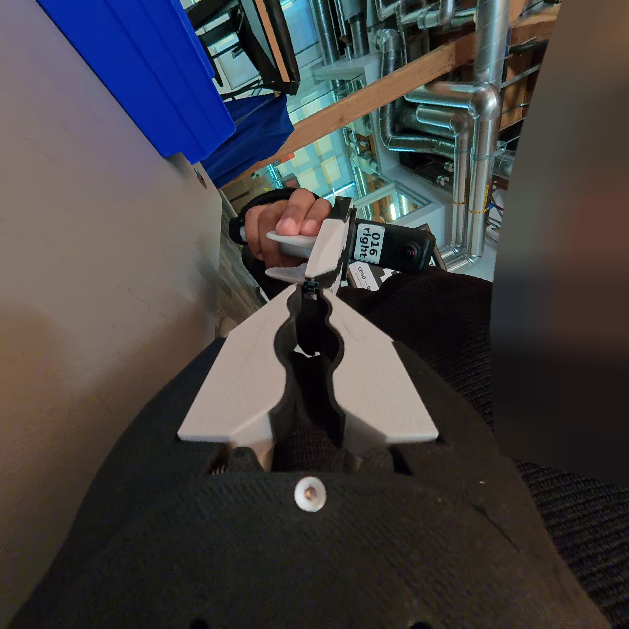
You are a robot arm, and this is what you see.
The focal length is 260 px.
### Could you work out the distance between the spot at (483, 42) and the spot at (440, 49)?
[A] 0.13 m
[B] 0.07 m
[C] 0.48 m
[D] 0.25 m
[C] 0.48 m

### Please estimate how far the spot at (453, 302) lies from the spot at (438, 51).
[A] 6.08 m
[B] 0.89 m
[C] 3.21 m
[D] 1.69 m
[C] 3.21 m

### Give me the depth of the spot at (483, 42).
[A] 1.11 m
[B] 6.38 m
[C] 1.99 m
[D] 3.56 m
[C] 1.99 m

